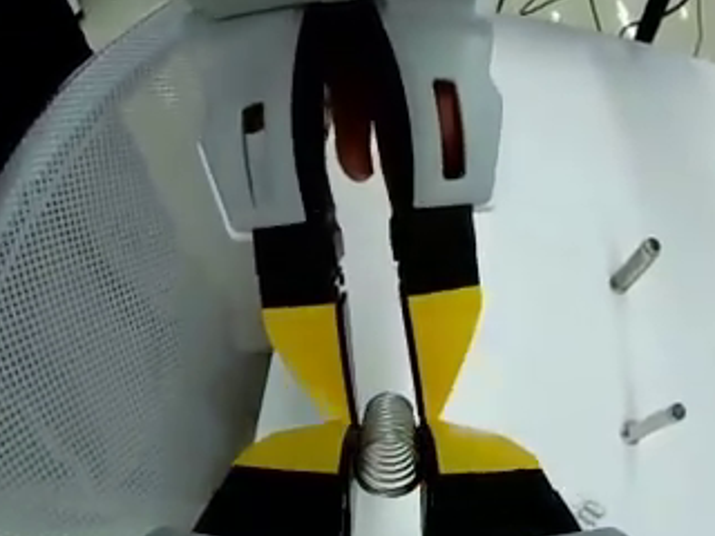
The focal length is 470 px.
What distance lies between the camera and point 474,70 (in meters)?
0.112

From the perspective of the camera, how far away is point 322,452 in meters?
0.098

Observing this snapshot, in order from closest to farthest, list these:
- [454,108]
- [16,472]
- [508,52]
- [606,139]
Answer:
[454,108]
[16,472]
[606,139]
[508,52]

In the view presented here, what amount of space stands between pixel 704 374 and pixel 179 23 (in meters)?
0.439

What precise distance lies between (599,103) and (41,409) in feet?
1.764

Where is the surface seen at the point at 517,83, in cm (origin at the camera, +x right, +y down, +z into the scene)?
(16.3, -18.6, 43.7)

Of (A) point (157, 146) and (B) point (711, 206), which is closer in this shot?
(A) point (157, 146)

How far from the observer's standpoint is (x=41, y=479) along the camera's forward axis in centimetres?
19.8

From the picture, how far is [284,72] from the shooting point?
11.6cm

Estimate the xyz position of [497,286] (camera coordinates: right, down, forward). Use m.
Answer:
(0.098, 0.014, 0.322)

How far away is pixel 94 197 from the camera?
23.7 centimetres

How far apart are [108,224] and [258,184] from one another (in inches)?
6.91

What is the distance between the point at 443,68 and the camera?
0.113m

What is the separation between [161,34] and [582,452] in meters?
0.367

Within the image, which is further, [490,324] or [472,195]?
[490,324]

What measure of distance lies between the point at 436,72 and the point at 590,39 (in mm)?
521

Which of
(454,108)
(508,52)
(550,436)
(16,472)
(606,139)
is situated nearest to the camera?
(454,108)

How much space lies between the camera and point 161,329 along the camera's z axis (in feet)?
0.979

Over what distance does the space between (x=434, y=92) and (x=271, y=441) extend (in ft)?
0.308

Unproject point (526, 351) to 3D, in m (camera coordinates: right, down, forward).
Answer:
(0.111, 0.057, 0.298)

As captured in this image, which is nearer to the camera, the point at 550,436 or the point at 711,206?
the point at 550,436

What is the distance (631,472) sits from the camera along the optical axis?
9.86 inches

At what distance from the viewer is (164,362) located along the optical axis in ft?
0.991
